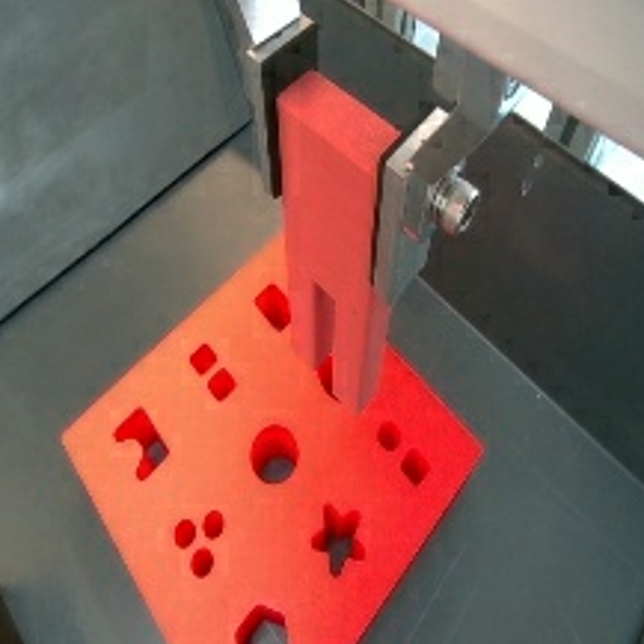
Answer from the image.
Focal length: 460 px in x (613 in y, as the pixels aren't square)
**Tell me the distance from the viewpoint to point x=372, y=434. Give it in centimetres.**
35.4 cm

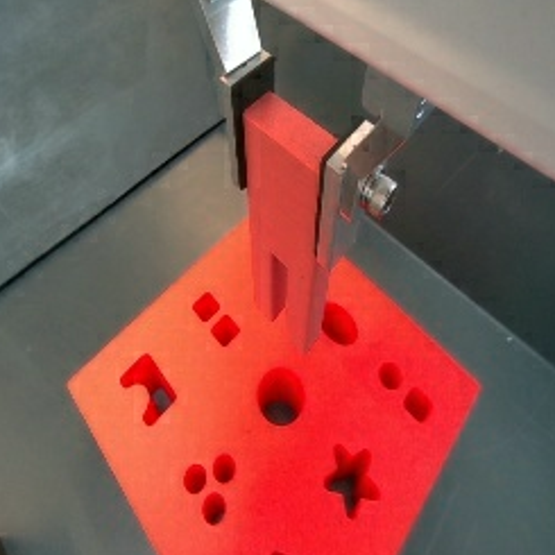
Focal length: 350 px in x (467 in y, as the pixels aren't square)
**Tell me the distance from the viewpoint to point x=41, y=393. Give it in centimetres.**
31.0 cm

